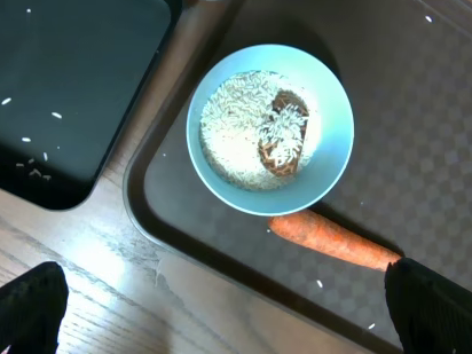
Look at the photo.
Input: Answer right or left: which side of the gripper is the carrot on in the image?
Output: right
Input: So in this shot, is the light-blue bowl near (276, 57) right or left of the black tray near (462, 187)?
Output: left
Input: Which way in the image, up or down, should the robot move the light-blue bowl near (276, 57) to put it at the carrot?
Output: down
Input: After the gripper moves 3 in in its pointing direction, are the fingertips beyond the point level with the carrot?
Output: no
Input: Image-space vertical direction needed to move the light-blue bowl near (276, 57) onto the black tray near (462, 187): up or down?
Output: down
